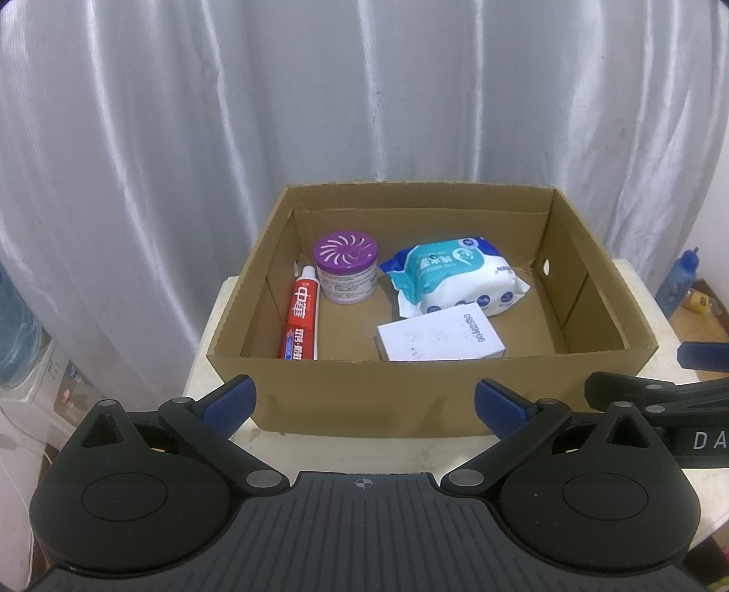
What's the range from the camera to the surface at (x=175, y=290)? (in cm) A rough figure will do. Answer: From the lens, the surface at (x=175, y=290) is about 42 centimeters away.
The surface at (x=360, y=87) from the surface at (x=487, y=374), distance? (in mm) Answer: The estimated distance from the surface at (x=487, y=374) to the surface at (x=360, y=87) is 349 millimeters.
